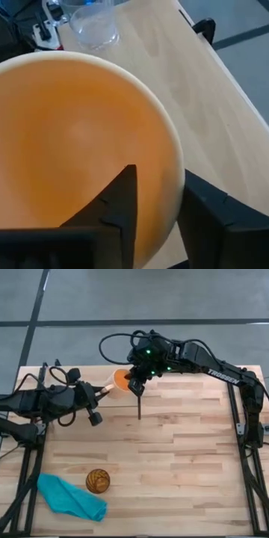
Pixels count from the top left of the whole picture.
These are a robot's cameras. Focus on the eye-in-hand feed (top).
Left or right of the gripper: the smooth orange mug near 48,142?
Left.
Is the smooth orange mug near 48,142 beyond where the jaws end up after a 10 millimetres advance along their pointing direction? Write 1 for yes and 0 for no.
1
